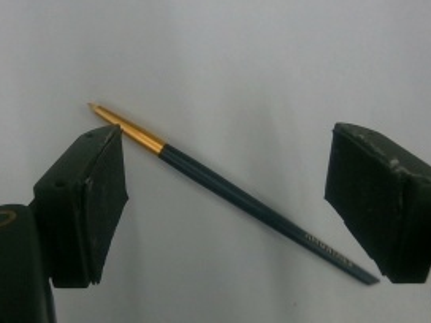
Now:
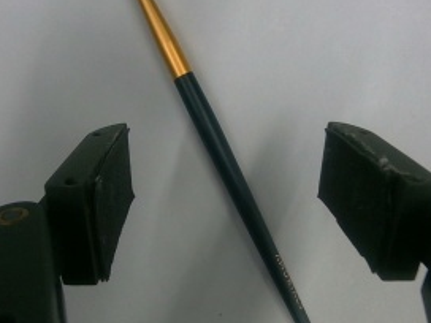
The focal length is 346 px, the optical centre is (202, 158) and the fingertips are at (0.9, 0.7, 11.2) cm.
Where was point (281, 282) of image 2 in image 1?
[320, 253]
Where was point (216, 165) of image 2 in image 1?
[214, 192]
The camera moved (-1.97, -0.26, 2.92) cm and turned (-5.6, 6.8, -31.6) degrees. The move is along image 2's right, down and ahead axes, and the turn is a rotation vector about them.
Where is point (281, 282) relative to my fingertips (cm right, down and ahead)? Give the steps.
Same point in image 1: (320, 253)
Lens distortion: small
With the camera's turn undone = (320, 253) rotated by (5.6, -6.8, 31.6) degrees = (221, 251)
Disparity in x = 221 - 281 = -60 px
Pixels from centre = 221 - 202 = 19 px
Depth = (focal length * move right - pixels from centre * move ahead) / disparity = (346 * (-1.97) - 19 * 2.92) / (-60) = (-681.62 - 55.48) / (-60) = -737.1 / (-60) = 12.3 cm
Right of the camera = (x - centre x) * depth / focal length = (281 - 202) * 12.3 / 346 = 2.8 cm
Down from the camera = (y - centre y) * depth / focal length = (282 - 158) * 12.3 / 346 = 4.4 cm
Offset = (right, down, depth) - fingertips = (2.8, 4.4, 12.3) - (0.9, 0.7, 11.2) = (1.9, 3.7, 1.1) cm
Between the fingers? no
